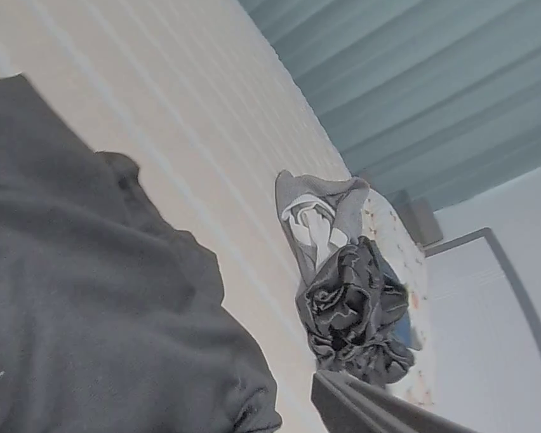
Of point [167, 151] and point [307, 37], which is a longer way from the camera?
=> Point [307, 37]
I want to know how far point [238, 360] is from point [32, 291]. Use m.
=> About 0.158 metres
How much distance separates the camera from point [157, 31] in m?
=> About 0.379 metres
Tell me the distance from the viewpoint to point [32, 291]. Use m.
=> About 0.119 metres
